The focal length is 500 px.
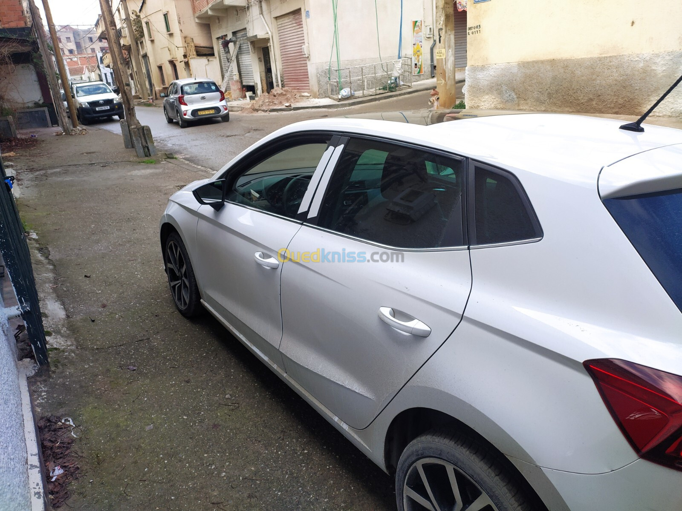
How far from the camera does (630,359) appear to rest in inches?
49.9

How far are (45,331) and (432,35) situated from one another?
2599cm

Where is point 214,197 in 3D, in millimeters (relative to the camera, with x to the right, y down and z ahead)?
(-781, -358, 3105)

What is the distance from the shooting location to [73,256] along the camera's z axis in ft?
17.7

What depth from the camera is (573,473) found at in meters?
1.33

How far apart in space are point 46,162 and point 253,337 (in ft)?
38.3

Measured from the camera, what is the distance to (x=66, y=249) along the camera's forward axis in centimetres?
561

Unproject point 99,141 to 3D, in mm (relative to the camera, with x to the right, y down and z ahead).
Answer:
(-7494, -3552, 15648)

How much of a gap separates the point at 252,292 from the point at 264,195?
0.58 m

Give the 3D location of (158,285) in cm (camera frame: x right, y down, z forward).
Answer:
(-168, 27, 465)

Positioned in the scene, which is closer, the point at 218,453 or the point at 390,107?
the point at 218,453

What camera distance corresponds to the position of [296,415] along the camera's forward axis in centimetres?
286

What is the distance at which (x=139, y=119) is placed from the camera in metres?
23.2

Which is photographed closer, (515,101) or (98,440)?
(98,440)

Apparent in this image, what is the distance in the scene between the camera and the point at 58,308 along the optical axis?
13.6 feet

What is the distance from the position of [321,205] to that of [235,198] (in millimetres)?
923

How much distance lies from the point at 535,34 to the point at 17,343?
34.7 ft

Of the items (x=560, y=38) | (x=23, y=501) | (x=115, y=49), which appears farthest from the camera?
(x=115, y=49)

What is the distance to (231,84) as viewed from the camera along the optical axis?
2955cm

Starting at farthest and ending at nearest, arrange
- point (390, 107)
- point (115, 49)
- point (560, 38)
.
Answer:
point (390, 107)
point (115, 49)
point (560, 38)

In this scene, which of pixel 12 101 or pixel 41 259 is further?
pixel 12 101

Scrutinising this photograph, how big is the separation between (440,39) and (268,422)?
457 inches

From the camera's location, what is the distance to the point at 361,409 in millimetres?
2072
